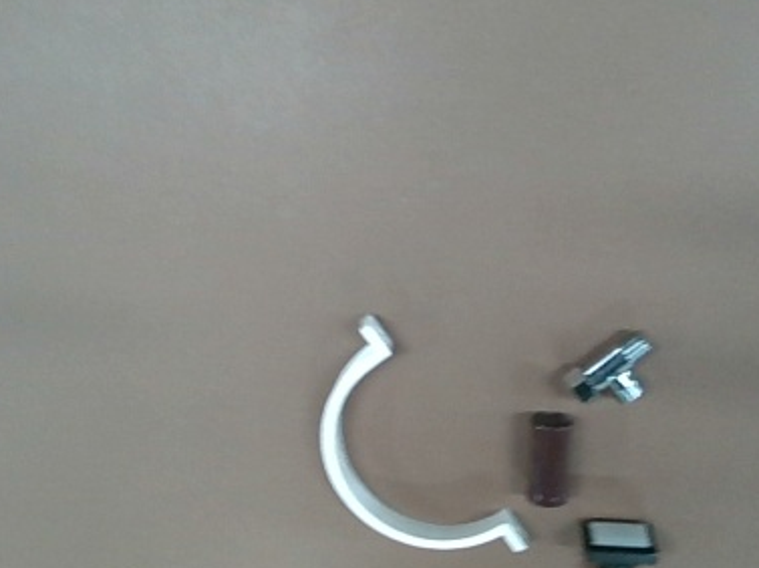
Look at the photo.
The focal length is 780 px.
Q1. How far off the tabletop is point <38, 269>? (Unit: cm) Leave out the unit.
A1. 0.0

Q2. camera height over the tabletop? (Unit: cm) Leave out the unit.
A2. 52.3

